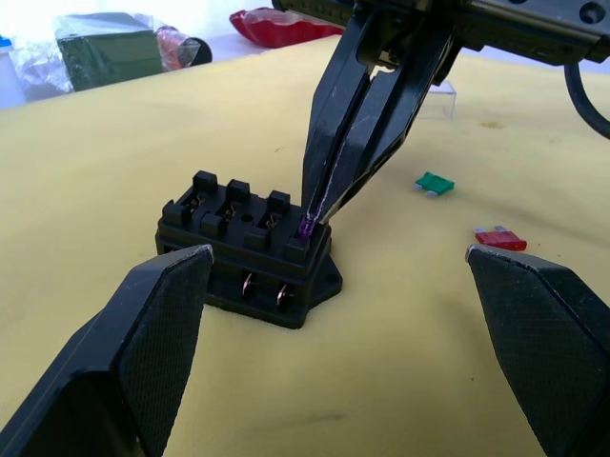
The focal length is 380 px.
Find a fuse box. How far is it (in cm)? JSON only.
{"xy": [245, 248], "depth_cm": 13.7}
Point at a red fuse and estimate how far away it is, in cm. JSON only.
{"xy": [500, 239], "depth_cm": 17.0}
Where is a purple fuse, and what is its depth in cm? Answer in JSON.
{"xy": [307, 227], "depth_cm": 13.6}
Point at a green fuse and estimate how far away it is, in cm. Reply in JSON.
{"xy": [433, 184], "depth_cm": 21.4}
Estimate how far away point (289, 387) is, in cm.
11.6
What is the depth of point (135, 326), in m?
0.061
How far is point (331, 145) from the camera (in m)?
0.123
